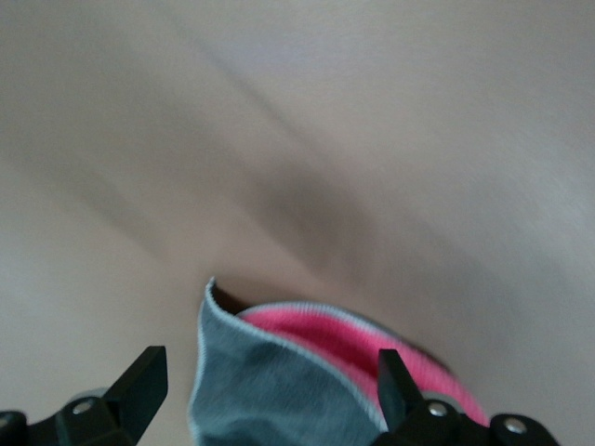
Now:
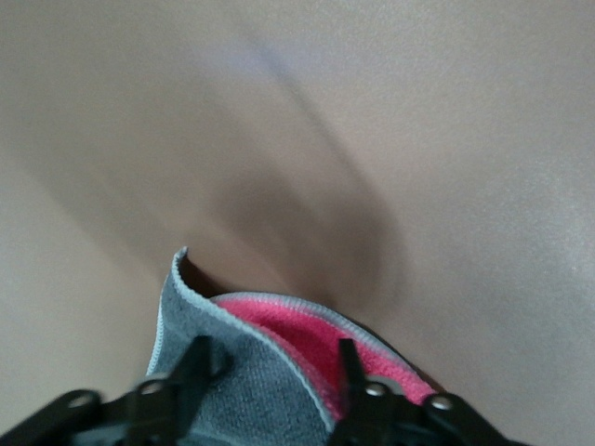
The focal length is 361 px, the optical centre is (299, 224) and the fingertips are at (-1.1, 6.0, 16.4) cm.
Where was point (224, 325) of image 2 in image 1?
[252, 336]
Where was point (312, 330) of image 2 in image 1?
[321, 326]
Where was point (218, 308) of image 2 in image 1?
[245, 324]
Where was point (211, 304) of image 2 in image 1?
[240, 321]
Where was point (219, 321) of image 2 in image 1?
[248, 333]
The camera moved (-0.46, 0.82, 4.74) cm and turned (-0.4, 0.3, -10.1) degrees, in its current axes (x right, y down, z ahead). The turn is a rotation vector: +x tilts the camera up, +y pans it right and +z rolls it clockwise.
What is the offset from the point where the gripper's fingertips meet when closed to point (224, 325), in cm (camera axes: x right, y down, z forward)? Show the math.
Match in image 1: (252, 336)
Lens distortion: small
Without the rotation = (252, 336) rotated by (0.4, -0.3, 10.1) degrees = (232, 323)
Disparity in x = 232 - 224 = 8 px, too small to triangulate
Depth ≈ 14.6 cm
Right of the camera = (x - centre x) * depth / focal length = (224 - 299) * 14.6 / 361 = -3.0 cm
Down from the camera = (y - centre y) * depth / focal length = (325 - 224) * 14.6 / 361 = 4.1 cm
From the fingertips = (right, down, depth) - fingertips = (-3.0, 4.1, 14.6) - (-1.1, 6.0, 16.4) = (-1.9, -1.9, -1.8) cm
Would the fingertips close on that exact spot? no
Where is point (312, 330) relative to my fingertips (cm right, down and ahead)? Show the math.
Match in image 1: (321, 326)
Lens distortion: small
Without the rotation = (321, 326) rotated by (0.4, -0.3, 10.1) degrees = (301, 325)
Disparity in x = 301 - 312 = -11 px
Pixels from centre = 301 - 299 = 2 px
Depth = (focal length * move right - pixels from centre * move ahead) / disparity = (361 * (-0.46) - 2 * 4.74) / (-11) = (-166.06 - 9.48) / (-11) = -175.54 / (-11) = 16.0 cm
Right of the camera = (x - centre x) * depth / focal length = (312 - 299) * 16.0 / 361 = 0.6 cm
Down from the camera = (y - centre y) * depth / focal length = (330 - 224) * 16.0 / 361 = 4.7 cm
From the fingertips = (right, down, depth) - fingertips = (0.6, 4.7, 16.0) - (-1.1, 6.0, 16.4) = (1.7, -1.3, -0.4) cm
Would the fingertips close on that exact spot? maybe
